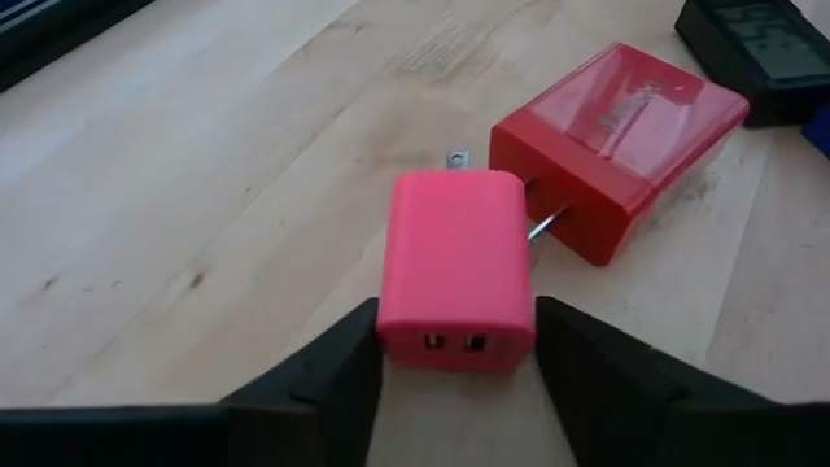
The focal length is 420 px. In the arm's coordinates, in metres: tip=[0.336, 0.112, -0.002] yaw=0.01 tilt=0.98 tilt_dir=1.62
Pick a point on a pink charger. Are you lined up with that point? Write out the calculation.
Pink charger: at (457, 271)
Going straight down, the gripper lands at: (457, 311)
Offset right in the image ≈ -0.001 m
Offset up in the image ≈ -0.002 m
Image right, in the arm's axes = (cos(yaw), sin(yaw)) = (cos(0.01), sin(0.01)) = (1.000, 0.010)
Image up, in the arm's axes = (-sin(yaw), cos(yaw)) = (-0.010, 1.000)
Move = offset right × image right + offset up × image up = -0.001 × (1.000, 0.010) + (-0.002) × (-0.010, 1.000) = (-0.001, -0.002) m
New position = tip + move = (0.336, 0.112) + (-0.001, -0.002) = (0.335, 0.110) m
Distance to move = √((-0.001)² + (-0.002)²) = 0.002 m
Lined up (within 0.02 m)? 0.002 < 0.02, so yes
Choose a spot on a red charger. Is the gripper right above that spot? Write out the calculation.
Red charger: at (616, 143)
Going straight down, the gripper lands at: (457, 311)
Offset right in the image ≈ 0.043 m
Offset up in the image ≈ 0.037 m
Image right, in the arm's axes = (cos(yaw), sin(yaw)) = (cos(0.01), sin(0.01)) = (1.000, 0.010)
Image up, in the arm's axes = (-sin(yaw), cos(yaw)) = (-0.010, 1.000)
Move = offset right × image right + offset up × image up = 0.043 × (1.000, 0.010) + 0.037 × (-0.010, 1.000) = (0.043, 0.037) m
New position = tip + move = (0.336, 0.112) + (0.043, 0.037) = (0.379, 0.149) m
Distance to move = √(0.043² + 0.037²) = 0.057 m
Lined up (within 0.02 m)? 0.057 ≥ 0.02, so no
